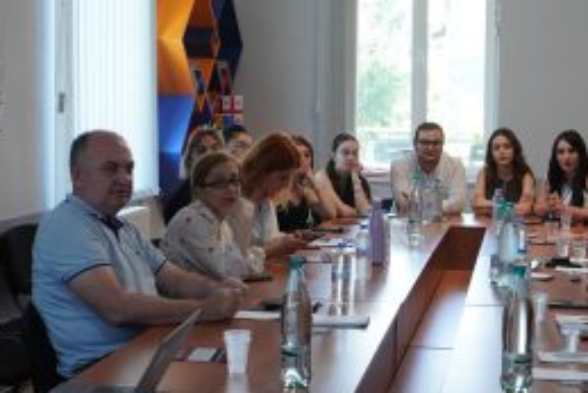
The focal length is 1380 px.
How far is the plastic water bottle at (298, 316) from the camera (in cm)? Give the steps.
Edges: (297, 255), (296, 392)
Actual span ~ 35.1 cm
Span in the image = sqrt((297 - 296)**2 + (392 - 255)**2) = 137 px
Distance from the camera = focal length * actual span / span in the image = 1380 * 35.1 / 137 = 353.6 cm
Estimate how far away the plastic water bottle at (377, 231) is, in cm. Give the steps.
Edges: (377, 204), (380, 266)
Actual span ~ 28.5 cm
Span in the image = sqrt((380 - 377)**2 + (266 - 204)**2) = 62 px
Distance from the camera = focal length * actual span / span in the image = 1380 * 28.5 / 62 = 634.4 cm
